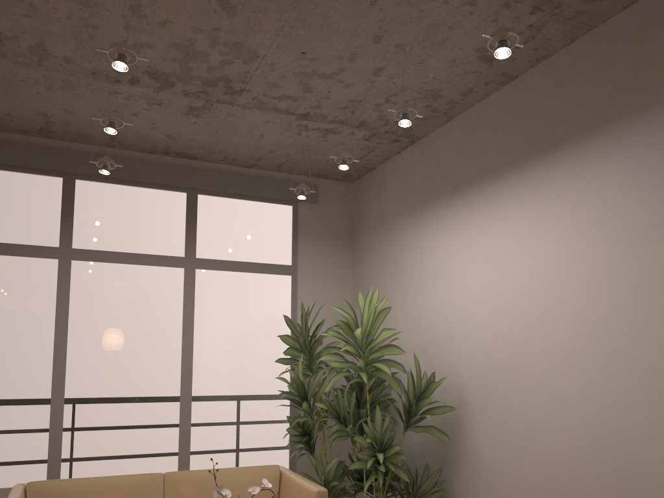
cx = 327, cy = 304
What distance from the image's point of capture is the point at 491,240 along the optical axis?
3.84m

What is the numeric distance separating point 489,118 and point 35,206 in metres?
3.61

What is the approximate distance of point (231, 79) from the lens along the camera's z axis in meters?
3.73

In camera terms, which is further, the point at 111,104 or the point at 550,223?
the point at 111,104

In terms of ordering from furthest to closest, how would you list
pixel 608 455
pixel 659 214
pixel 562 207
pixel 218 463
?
pixel 218 463 > pixel 562 207 > pixel 608 455 > pixel 659 214

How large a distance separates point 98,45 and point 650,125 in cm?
303

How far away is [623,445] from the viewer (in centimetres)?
286

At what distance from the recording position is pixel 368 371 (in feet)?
13.5

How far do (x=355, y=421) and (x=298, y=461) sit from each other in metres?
0.89

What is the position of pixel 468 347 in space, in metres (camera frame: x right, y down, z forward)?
(0.99, 0.30, 4.02)

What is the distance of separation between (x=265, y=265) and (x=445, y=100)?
2.26 meters

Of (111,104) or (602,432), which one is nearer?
(602,432)

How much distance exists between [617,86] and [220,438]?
13.2 ft

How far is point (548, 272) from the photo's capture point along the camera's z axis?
3.37 metres

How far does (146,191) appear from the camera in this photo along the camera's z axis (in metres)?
5.04

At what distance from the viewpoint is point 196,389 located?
5060mm

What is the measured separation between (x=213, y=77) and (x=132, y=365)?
2479 mm

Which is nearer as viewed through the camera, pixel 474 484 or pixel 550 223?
pixel 550 223

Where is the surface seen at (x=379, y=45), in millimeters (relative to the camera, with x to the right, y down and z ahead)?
(302, -1502, 3320)

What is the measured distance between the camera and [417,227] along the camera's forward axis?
4.70 m

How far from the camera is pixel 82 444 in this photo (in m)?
4.66

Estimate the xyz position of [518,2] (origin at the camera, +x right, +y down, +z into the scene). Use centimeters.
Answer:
(97, -154, 291)

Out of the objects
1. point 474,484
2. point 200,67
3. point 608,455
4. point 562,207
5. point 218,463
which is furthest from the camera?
point 218,463
